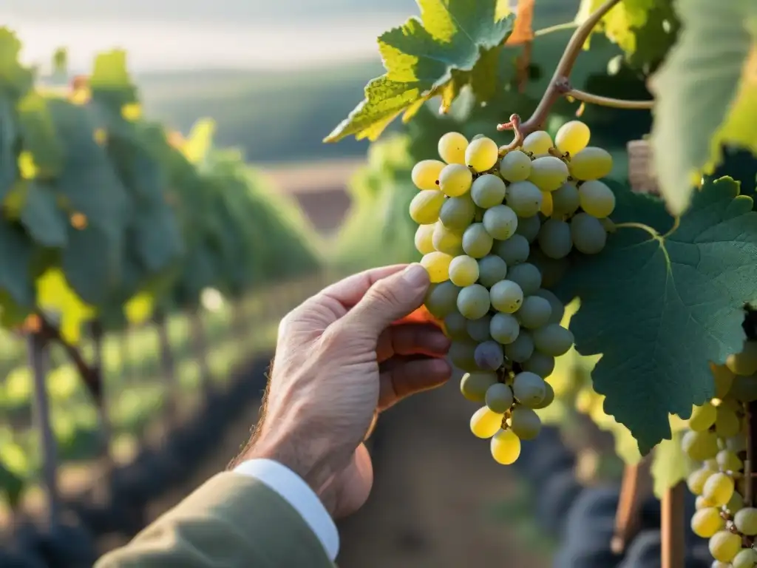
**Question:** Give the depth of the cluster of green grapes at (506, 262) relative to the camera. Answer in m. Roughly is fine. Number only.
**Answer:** 0.76

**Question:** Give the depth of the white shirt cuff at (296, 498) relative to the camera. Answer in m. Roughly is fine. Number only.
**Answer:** 0.76

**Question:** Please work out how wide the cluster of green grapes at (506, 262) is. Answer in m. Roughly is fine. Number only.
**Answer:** 0.11

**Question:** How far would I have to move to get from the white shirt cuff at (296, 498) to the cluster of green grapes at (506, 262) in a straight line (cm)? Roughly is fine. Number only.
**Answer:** 20

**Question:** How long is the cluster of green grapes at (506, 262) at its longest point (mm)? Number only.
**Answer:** 200

